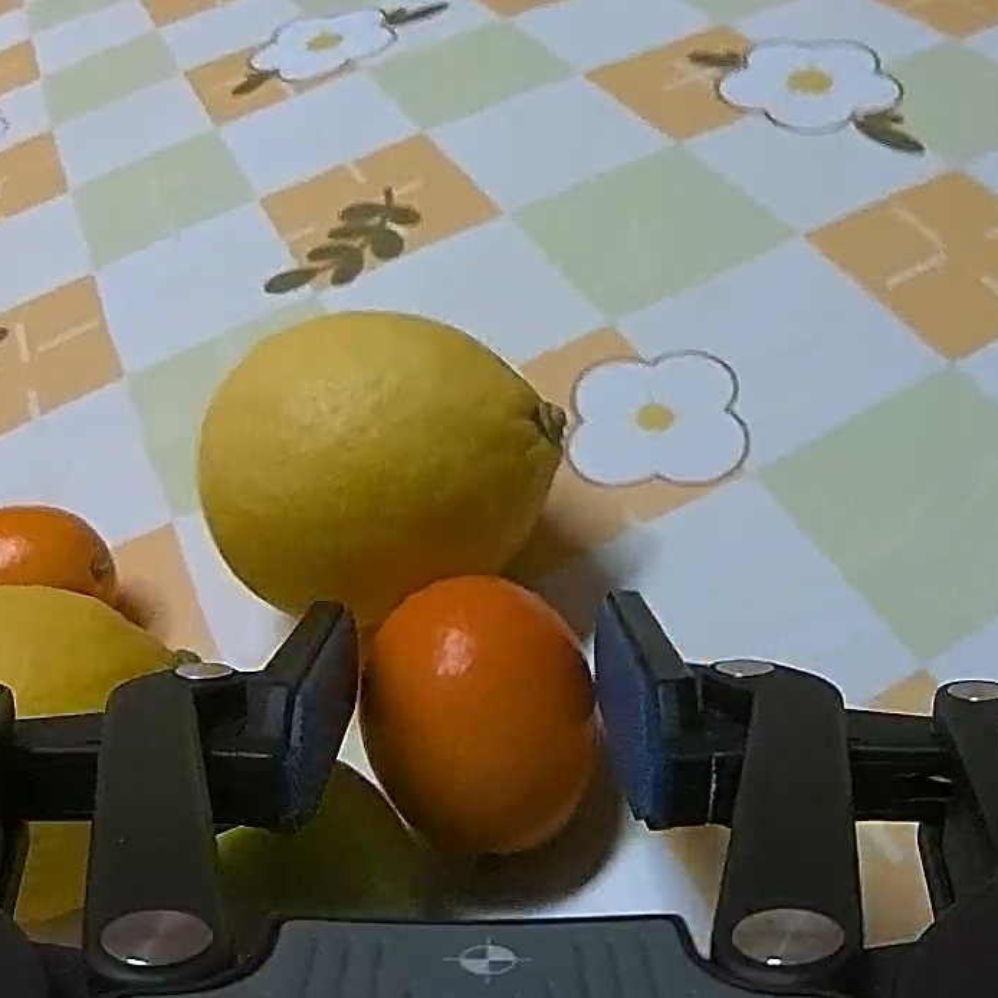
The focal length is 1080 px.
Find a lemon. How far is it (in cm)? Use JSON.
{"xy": [376, 460], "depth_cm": 16.9}
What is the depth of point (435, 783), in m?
0.133
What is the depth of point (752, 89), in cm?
31.4
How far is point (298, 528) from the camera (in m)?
0.171
